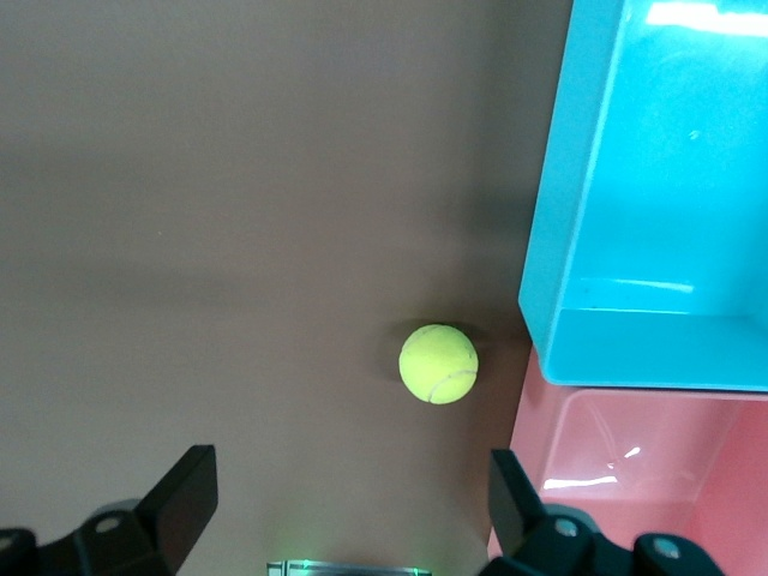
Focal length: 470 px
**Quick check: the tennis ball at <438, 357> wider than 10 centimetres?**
no

